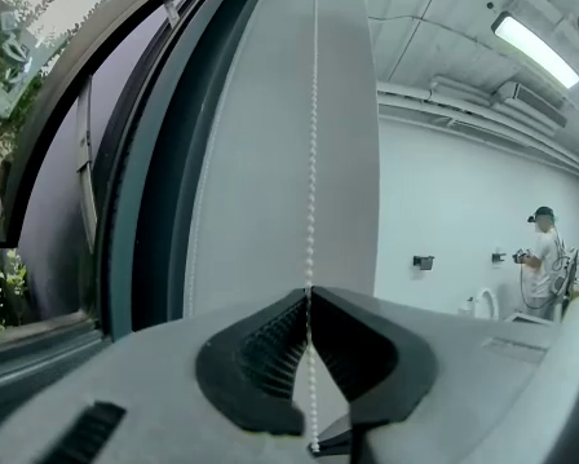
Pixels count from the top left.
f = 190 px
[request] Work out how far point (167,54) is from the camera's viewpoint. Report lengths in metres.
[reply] 0.155
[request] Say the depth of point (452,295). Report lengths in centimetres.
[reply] 162.8
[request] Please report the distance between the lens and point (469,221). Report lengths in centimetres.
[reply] 161.0
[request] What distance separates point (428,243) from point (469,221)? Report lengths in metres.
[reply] 0.606
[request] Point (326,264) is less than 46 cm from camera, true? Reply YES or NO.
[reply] YES
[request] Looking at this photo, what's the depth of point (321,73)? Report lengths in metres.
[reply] 0.219
